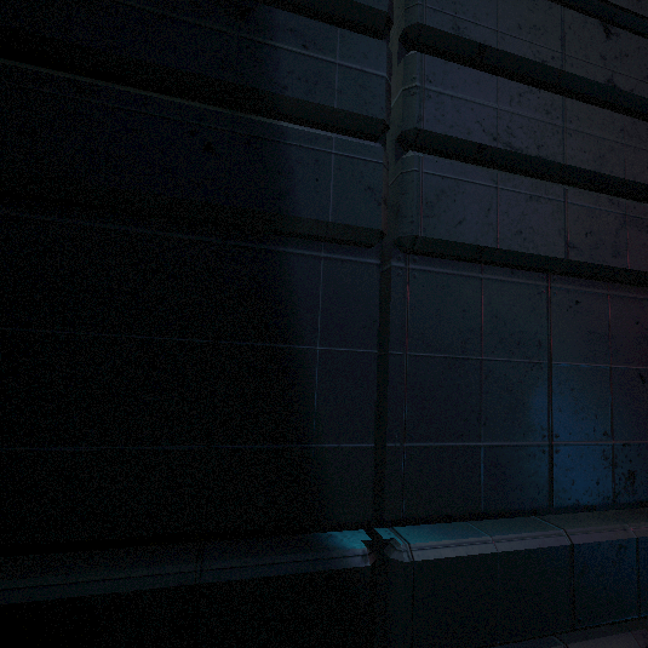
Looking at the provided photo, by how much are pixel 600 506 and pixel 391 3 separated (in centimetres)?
513

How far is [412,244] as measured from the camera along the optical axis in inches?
125

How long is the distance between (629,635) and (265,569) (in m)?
3.41

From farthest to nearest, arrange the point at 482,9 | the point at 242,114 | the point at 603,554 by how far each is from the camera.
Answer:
the point at 482,9 > the point at 603,554 > the point at 242,114

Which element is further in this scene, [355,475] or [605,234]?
[605,234]

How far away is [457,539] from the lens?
2.97 metres

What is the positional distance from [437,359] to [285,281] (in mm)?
1441

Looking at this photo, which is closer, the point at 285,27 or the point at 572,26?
the point at 285,27

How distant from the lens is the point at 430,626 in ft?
9.02

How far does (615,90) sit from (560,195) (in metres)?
1.47

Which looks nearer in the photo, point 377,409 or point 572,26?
point 377,409

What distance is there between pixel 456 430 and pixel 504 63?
3.42 m

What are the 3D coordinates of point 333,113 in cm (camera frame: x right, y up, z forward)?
(9, 165, 312)

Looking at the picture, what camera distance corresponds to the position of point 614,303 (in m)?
3.81

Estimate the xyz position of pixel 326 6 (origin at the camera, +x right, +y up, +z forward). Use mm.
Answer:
(32, 2561, 3256)

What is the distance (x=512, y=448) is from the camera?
333 cm

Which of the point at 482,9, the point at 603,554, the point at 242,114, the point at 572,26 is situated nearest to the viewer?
the point at 242,114

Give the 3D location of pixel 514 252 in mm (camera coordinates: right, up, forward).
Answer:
(1681, 626, 3342)

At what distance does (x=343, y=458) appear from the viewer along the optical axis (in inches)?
117

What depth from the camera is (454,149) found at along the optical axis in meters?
3.39

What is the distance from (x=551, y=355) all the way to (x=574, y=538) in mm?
1610

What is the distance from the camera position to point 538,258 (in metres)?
3.42

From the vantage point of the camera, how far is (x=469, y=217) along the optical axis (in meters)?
3.26
